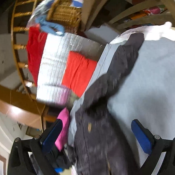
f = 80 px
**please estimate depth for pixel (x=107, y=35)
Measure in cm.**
71.8 centimetres

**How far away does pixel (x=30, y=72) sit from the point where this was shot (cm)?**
82.9 centimetres

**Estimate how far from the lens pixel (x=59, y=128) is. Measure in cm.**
9.4 centimetres

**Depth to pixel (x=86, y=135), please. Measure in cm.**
30.8 centimetres

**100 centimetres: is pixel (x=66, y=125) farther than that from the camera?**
No

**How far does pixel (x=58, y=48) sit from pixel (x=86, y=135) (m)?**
0.772 metres

